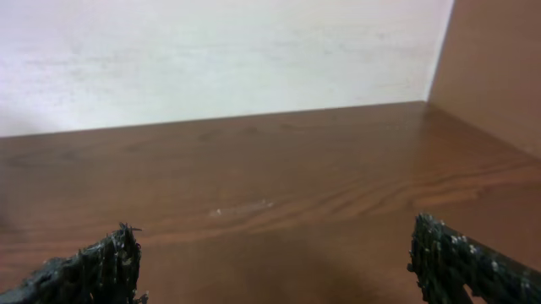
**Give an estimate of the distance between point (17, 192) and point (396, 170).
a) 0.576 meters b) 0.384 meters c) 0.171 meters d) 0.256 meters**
a

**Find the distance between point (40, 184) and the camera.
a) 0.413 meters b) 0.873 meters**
a

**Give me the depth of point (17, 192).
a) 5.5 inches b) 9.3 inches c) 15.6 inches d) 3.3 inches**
c

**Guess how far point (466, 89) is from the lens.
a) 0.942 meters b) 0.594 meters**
b

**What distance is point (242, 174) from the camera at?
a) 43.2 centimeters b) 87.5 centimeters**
a

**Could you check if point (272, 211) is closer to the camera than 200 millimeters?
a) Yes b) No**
b

